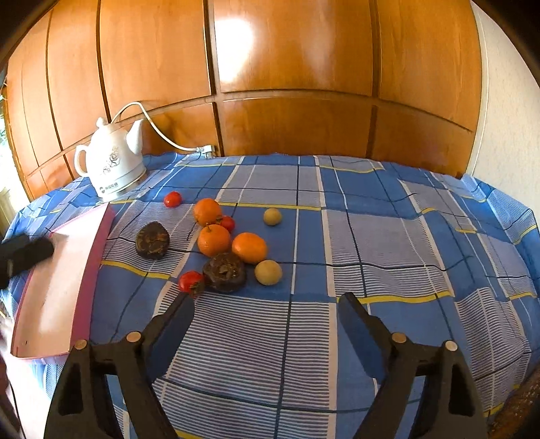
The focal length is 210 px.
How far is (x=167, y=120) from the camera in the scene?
460 millimetres

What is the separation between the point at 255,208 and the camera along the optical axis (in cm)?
31.5

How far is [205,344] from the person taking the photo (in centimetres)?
15.7

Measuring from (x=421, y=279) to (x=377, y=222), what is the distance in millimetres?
113

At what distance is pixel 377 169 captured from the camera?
38.9 cm

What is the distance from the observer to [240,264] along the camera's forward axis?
0.21m

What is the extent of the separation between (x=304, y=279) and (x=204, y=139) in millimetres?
459

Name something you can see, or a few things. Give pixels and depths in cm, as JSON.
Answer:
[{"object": "pale round fruit", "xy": [269, 272], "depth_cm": 20.3}, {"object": "pink-rimmed tray", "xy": [97, 243], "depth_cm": 23.4}, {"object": "dark wrinkled fruit", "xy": [224, 270], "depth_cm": 19.9}, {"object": "white kettle", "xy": [112, 165], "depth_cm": 34.5}, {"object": "red tomato", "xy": [191, 281], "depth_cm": 19.2}]

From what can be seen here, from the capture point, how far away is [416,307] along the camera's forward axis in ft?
0.55

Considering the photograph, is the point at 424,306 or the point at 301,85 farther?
the point at 301,85

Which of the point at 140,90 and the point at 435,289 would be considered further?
the point at 140,90

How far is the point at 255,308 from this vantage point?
189mm

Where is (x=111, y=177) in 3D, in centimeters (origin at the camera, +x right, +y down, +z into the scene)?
(-34.4, -13.0, 35.7)

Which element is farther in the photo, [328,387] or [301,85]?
[301,85]

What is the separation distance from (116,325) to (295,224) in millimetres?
258

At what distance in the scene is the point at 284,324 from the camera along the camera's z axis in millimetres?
175

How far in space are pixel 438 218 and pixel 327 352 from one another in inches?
10.65

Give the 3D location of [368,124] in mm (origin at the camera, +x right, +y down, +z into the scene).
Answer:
(254, -274, 411)
